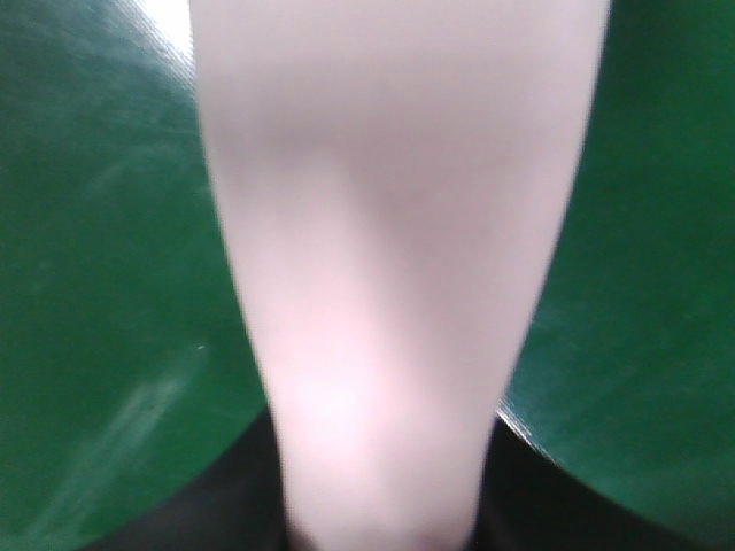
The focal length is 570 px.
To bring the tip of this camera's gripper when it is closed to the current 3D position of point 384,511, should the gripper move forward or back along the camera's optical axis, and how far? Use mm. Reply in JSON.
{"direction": "back", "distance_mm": 40}

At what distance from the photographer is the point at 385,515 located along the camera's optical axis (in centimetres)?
8.0

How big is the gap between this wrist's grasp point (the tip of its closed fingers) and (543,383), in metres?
0.067

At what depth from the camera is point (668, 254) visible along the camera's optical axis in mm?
151

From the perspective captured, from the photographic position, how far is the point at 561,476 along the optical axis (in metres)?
0.076

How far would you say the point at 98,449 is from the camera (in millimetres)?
179

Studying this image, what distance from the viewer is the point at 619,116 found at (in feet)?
0.454

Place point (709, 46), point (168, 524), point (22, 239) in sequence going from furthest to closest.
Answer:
point (22, 239)
point (709, 46)
point (168, 524)

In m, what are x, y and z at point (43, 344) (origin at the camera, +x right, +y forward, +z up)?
(-0.094, 0.165, -0.025)

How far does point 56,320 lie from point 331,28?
13.5cm

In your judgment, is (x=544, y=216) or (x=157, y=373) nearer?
(x=544, y=216)

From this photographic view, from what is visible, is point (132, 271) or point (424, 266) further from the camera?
point (132, 271)

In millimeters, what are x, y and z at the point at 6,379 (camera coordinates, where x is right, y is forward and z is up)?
(-108, 170, -36)

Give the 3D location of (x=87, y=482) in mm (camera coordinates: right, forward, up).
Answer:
(-91, 184, -72)

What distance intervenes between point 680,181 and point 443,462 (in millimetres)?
106

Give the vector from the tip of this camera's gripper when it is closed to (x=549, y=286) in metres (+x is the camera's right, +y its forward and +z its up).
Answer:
(0.049, 0.035, 0.022)

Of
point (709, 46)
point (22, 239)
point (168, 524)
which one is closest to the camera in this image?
point (168, 524)

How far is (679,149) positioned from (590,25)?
0.131 feet

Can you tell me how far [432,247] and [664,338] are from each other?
11.6 cm

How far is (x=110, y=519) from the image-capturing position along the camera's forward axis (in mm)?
190

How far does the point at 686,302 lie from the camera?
6.14 inches

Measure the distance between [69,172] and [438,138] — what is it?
0.114 m

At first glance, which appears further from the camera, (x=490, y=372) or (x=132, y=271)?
(x=132, y=271)

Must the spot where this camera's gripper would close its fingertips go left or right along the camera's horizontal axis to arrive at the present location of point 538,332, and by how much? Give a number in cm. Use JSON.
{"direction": "right", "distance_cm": 4.6}

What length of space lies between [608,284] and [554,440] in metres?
0.053

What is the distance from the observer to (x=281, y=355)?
3.19 inches

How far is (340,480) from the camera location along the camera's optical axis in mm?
77
